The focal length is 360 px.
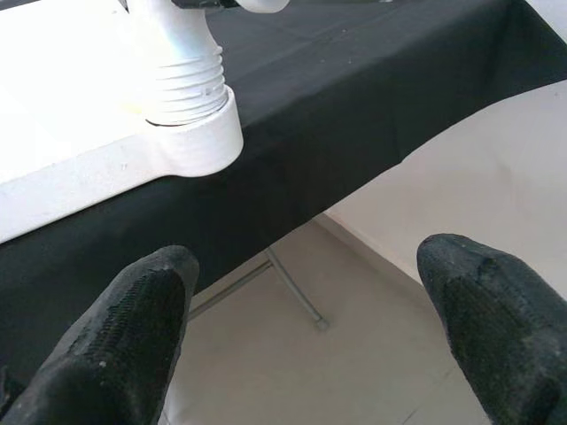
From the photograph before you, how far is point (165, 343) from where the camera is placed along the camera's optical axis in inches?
2.96

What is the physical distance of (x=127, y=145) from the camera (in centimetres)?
23.8

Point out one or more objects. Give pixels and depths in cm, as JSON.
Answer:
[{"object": "thin metal support", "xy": [292, 284], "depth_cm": 95.7}, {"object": "ribbed threaded collar", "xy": [182, 84], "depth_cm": 22.5}]

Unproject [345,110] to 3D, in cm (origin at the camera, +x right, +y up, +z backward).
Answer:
(5.2, 8.9, -31.6)

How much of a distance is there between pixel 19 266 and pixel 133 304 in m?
0.216

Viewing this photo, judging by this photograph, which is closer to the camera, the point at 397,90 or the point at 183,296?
the point at 183,296

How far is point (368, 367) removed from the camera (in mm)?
828

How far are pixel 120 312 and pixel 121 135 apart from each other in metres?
0.197

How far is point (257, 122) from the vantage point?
27.7cm

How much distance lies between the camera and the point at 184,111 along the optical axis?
235 millimetres

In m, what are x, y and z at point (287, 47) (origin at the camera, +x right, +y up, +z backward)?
(0.001, 0.166, -0.363)

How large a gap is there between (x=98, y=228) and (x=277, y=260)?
0.780 metres

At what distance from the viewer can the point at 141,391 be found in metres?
0.065

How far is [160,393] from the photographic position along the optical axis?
0.240 feet

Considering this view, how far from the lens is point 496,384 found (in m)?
0.068

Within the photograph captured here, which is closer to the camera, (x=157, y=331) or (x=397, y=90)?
(x=157, y=331)
